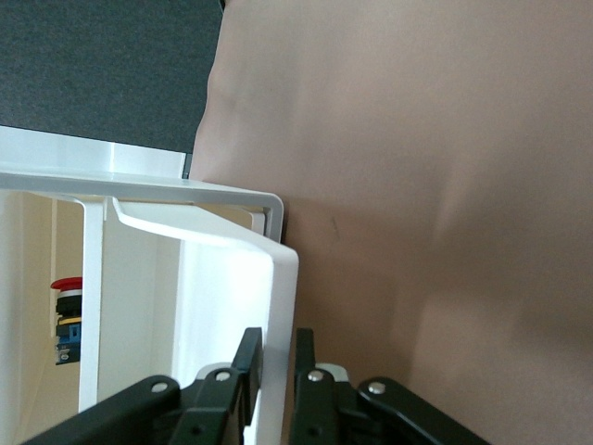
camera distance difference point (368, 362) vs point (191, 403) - 4 inches
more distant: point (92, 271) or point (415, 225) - point (92, 271)
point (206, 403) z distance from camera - 4 inches
